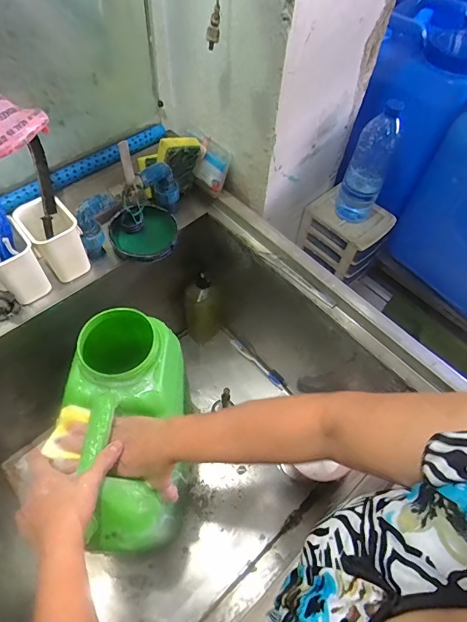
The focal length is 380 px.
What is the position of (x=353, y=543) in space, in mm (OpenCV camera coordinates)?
(87, 170, 280)

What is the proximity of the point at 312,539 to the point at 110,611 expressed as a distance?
639 millimetres

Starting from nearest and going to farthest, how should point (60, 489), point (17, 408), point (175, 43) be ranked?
point (60, 489) → point (175, 43) → point (17, 408)

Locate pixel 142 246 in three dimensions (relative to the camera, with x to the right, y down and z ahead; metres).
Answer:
(-0.169, -0.120, 0.710)

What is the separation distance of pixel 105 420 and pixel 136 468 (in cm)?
7.4

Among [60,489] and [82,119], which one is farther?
[82,119]

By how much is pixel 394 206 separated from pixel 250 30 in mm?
523

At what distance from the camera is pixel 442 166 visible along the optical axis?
0.78 metres

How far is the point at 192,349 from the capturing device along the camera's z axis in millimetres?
1059

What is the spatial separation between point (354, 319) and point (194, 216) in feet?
1.24

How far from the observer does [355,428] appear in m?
0.35

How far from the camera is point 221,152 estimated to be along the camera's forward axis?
0.70 meters

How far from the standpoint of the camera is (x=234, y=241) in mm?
752

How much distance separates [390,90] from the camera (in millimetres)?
842

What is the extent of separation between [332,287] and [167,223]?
33.0cm

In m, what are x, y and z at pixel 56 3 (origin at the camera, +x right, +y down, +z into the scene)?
(-0.722, -1.254, 1.566)

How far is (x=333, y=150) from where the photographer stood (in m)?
0.79

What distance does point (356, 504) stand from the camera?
1.020 feet

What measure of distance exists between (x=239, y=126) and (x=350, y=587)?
25.21 inches

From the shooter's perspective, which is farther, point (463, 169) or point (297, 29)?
point (463, 169)

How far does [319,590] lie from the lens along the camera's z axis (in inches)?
10.50

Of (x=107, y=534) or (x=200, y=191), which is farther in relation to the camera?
(x=200, y=191)

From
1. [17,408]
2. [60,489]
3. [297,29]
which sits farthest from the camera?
[17,408]
